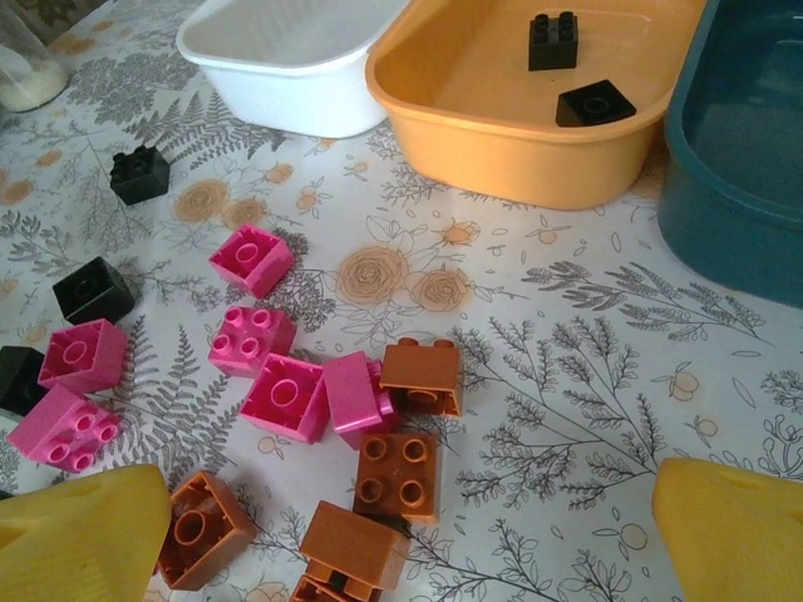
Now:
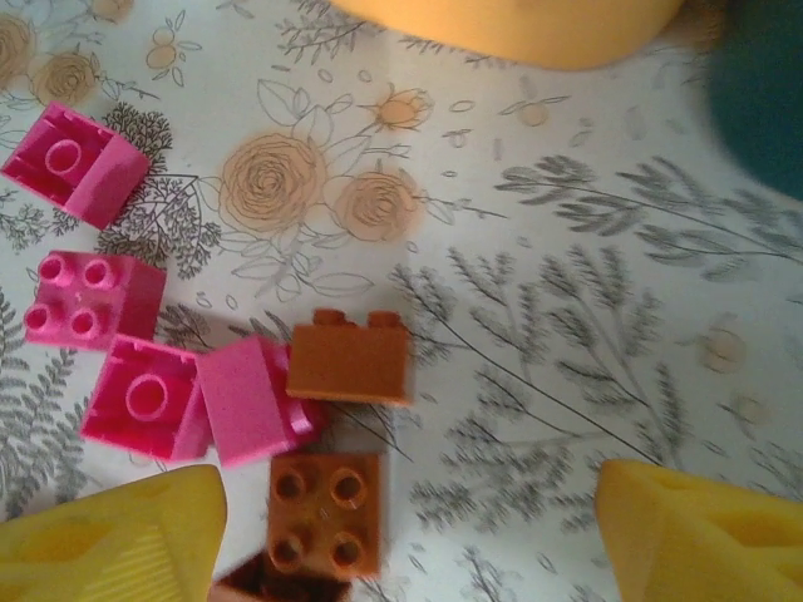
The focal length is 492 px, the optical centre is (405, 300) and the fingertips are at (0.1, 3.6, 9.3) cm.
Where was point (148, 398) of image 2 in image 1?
[285, 394]
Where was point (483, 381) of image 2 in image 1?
[511, 402]
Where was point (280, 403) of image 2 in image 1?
[375, 393]
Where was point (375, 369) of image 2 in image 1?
[438, 371]
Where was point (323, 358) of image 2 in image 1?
[404, 363]
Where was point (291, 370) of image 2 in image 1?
[383, 372]
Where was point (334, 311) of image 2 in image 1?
[411, 339]
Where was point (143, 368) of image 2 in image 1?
[283, 376]
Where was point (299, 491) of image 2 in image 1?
[381, 452]
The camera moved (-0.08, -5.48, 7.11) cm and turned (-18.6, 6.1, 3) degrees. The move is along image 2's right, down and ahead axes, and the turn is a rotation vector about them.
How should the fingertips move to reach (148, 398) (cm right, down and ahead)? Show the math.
Same point in image 1: (285, 394)
Lens distortion: small
Without the rotation = (285, 394) rotated by (18.6, -6.1, -3) degrees = (230, 241)
Disparity in y = 241 - 398 = -157 px
Pixels from centre = 241 - 300 = -59 px
Depth = (focal length × move down - pixels from centre × move ahead) / disparity = (492 × (-5.48) - (-59) × 7.11) / (-157) = (-2696.16 - (-419.49)) / (-157) = -2276.67 / (-157) = 14.5 cm
Right of the camera = (x - centre x) × depth / focal length = (148 - 405) × 14.5 / 492 = -7.6 cm
Down from the camera = (y - centre y) × depth / focal length = (398 - 300) × 14.5 / 492 = 2.9 cm
From the fingertips = (right, down, depth) - fingertips = (-7.6, 2.9, 14.5) - (0.1, 3.6, 9.3) = (-7.7, -0.7, 5.2) cm
Would the fingertips close on that exact spot? no
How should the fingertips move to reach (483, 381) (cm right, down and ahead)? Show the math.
Same point in image 1: (511, 402)
Lens distortion: small
Without the rotation = (511, 402) rotated by (18.6, -6.1, -3) degrees = (457, 236)
Disparity in y = 236 - 381 = -145 px
Pixels from centre = 236 - 300 = -64 px
Depth = (focal length × move down - pixels from centre × move ahead) / disparity = (492 × (-5.48) - (-64) × 7.11) / (-145) = (-2696.16 - (-455.04)) / (-145) = -2241.12 / (-145) = 15.5 cm
Right of the camera = (x - centre x) × depth / focal length = (483 - 405) × 15.5 / 492 = 2.5 cm
Down from the camera = (y - centre y) × depth / focal length = (381 - 300) × 15.5 / 492 = 2.6 cm
From the fingertips = (right, down, depth) - fingertips = (2.5, 2.6, 15.5) - (0.1, 3.6, 9.3) = (2.4, -1.0, 6.2) cm
Would the fingertips close on that exact spot? no
